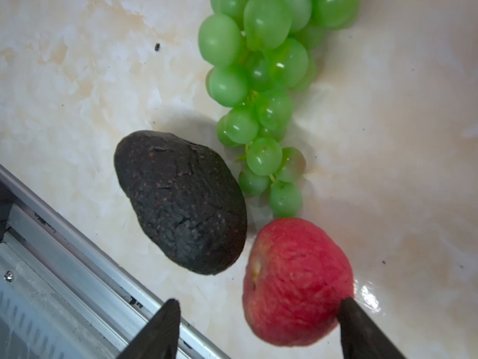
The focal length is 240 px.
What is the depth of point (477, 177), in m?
0.116
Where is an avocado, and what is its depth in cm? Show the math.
Location: (178, 184)
Edge pixels: (152, 131), (222, 270)
Span in pixels = √((222 − 152)² + (270 − 131)²) = 156 px
Actual span ≈ 7.8 cm
Depth = focal length × actual span ÷ span in pixels = 240 × 7.8 ÷ 156 = 12.0 cm
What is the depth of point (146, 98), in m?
0.169
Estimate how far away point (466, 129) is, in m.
0.116
